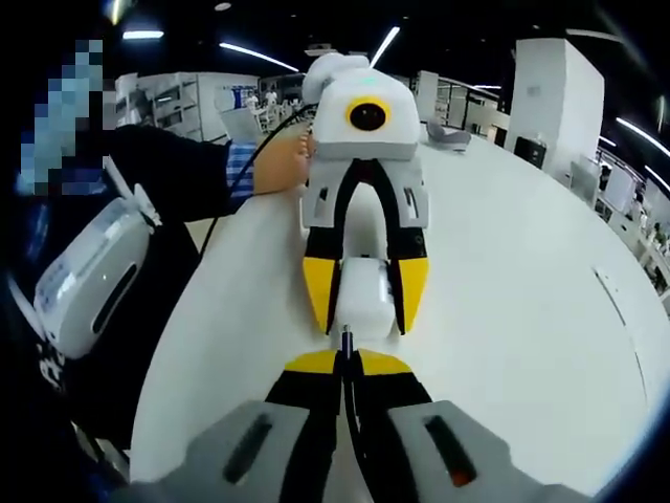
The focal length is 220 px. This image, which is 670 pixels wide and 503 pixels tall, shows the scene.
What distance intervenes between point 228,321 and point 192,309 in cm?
4.2

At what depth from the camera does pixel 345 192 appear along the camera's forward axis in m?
0.16

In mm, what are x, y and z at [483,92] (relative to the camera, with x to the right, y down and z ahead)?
(3667, -4376, 3880)

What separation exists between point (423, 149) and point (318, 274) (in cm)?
65.0

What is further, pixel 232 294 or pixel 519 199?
pixel 519 199

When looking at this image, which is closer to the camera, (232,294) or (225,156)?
(232,294)

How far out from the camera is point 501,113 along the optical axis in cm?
234.1

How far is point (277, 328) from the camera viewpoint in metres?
0.15

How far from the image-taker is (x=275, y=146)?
0.27 metres

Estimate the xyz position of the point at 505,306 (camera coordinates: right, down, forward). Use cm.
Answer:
(14.5, 4.7, 16.1)

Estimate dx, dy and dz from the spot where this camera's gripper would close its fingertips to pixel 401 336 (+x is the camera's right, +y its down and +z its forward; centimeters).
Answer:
(2.7, 0.2, 1.7)

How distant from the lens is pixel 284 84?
163.96 inches

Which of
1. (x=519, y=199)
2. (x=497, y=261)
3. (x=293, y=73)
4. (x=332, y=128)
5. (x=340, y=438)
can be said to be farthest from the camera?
(x=293, y=73)

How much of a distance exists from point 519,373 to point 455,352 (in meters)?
0.06

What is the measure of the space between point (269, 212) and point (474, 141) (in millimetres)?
1344

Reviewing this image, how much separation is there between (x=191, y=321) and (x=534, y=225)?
19.44 inches

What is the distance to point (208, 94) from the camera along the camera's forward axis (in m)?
2.86

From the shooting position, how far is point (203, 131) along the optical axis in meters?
3.14

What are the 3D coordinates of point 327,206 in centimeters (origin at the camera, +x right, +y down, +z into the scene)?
(-1.4, -3.3, 14.9)

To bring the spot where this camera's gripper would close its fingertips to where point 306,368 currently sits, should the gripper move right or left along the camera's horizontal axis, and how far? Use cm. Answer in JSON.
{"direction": "left", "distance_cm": 2.9}

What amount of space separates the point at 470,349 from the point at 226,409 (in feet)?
0.56

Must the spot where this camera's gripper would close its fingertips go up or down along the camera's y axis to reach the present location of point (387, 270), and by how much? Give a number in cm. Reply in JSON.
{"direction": "up", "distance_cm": 4.5}

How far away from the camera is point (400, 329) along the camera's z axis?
0.445 feet

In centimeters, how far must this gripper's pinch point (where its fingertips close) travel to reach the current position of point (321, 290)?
4.3

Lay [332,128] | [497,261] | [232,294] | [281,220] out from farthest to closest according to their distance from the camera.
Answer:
[281,220]
[497,261]
[232,294]
[332,128]

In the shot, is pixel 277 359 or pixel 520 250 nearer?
pixel 277 359

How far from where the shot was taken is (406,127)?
0.12 m
